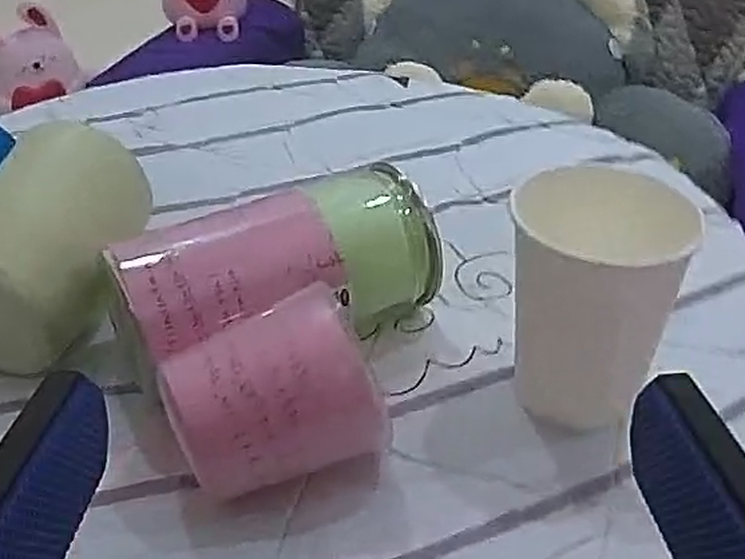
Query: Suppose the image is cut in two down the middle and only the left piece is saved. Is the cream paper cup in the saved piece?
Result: no
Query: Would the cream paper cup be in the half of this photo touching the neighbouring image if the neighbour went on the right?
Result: yes
